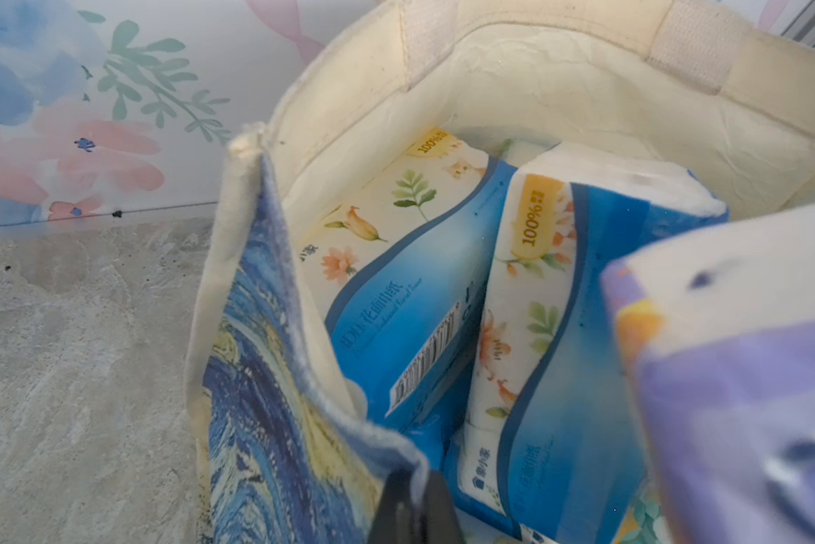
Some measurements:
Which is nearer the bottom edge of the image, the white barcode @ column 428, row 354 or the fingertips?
The fingertips.
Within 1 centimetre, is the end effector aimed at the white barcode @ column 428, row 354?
No.
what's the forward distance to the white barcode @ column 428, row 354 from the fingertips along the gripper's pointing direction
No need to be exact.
Approx. 7 centimetres.
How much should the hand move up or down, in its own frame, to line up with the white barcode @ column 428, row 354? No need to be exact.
Down: 3 centimetres.
